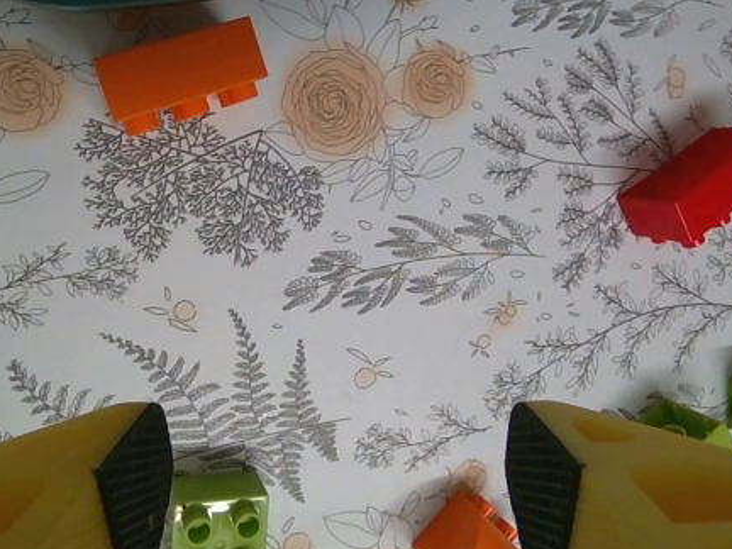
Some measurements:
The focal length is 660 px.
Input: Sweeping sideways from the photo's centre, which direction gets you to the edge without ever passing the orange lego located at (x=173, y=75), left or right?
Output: right
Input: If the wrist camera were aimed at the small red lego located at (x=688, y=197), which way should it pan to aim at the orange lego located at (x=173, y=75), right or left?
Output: left
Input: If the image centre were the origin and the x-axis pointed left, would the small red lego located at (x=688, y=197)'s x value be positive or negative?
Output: negative
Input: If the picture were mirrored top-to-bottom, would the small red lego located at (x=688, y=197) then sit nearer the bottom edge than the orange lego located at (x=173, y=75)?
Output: no
